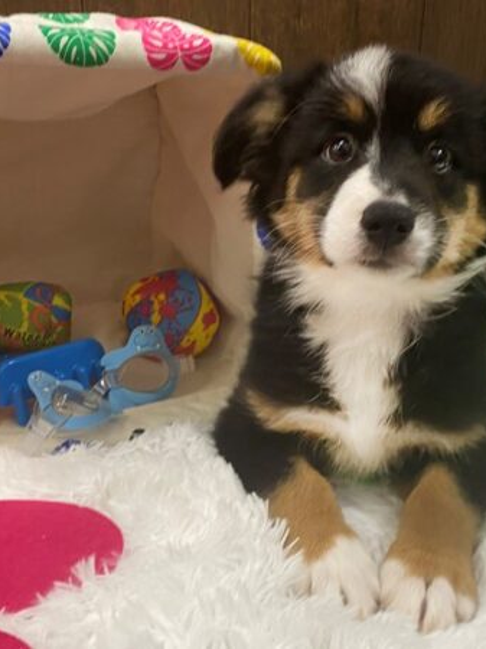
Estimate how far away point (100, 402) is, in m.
0.544
